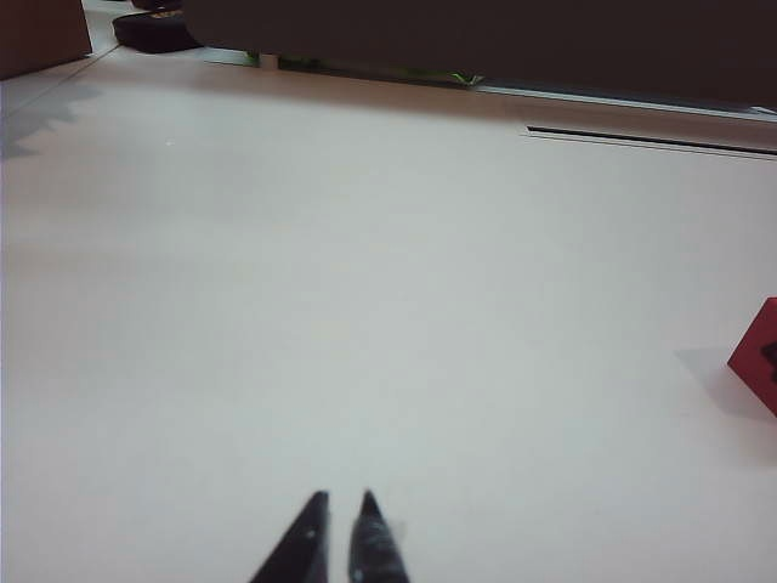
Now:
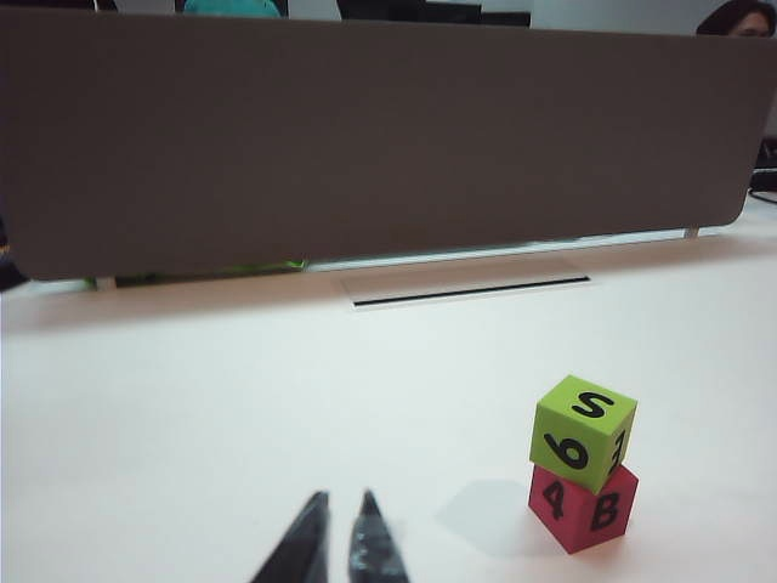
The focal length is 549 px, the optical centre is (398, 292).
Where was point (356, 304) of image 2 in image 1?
[530, 129]
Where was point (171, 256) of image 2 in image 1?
[338, 43]
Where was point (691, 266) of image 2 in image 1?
out of view
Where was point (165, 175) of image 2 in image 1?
out of view
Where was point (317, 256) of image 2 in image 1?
[488, 76]
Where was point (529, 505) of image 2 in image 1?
[729, 364]
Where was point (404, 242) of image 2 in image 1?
[598, 74]
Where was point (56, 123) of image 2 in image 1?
out of view
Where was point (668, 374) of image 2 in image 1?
out of view
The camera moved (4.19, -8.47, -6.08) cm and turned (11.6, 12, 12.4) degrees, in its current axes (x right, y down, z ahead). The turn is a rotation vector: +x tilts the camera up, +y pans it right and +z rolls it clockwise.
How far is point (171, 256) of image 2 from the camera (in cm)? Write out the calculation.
In image 1: (338, 43)
Lens distortion: small
Without the rotation = (338, 43) rotated by (-11.6, -12, -12.4) degrees = (185, 188)
Parallax in y = 188 - 256 = -68 px
Pixels from centre = 188 - 292 = -104 px
Depth = (focal length * move down - pixels from centre * move ahead) / parallax = (549 * (-8.47) - (-104) * (-6.08)) / (-68) = (-4650.03 - 632.32) / (-68) = -5282.35 / (-68) = 77.7 cm
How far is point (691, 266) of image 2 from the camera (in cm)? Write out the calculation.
In image 1: out of view, so can't triangulate
Estimated depth ~ 91.7 cm
